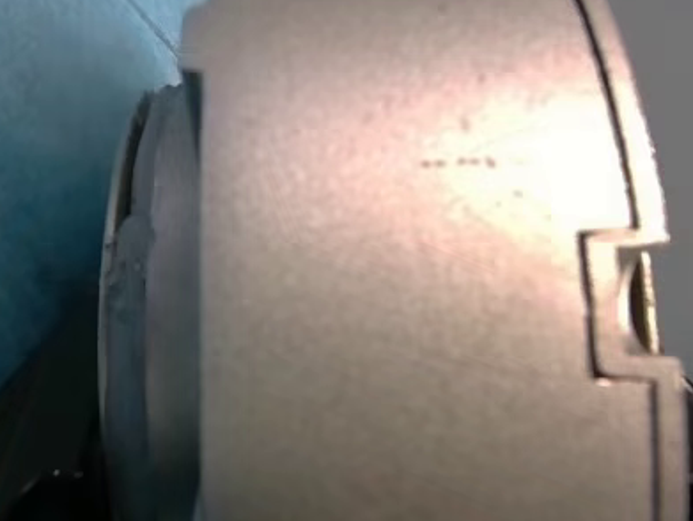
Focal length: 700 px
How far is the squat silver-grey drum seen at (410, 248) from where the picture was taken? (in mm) 57 millimetres
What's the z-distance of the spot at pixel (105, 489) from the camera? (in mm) 69 millimetres
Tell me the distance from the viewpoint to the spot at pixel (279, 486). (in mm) 55 millimetres
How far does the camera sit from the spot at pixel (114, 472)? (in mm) 68 millimetres
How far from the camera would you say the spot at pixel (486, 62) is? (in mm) 62 millimetres
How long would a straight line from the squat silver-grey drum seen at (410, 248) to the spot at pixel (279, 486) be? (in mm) 21 millimetres
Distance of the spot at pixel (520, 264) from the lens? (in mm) 59 millimetres
